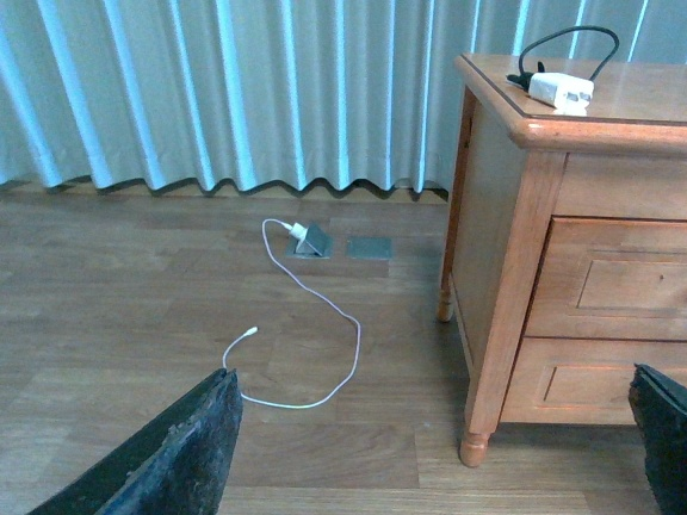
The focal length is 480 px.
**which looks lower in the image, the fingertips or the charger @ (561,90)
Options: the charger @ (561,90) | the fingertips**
the fingertips

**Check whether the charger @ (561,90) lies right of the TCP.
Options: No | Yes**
Yes

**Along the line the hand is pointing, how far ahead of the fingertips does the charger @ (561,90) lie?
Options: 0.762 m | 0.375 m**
0.375 m

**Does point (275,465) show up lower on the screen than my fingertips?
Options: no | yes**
yes

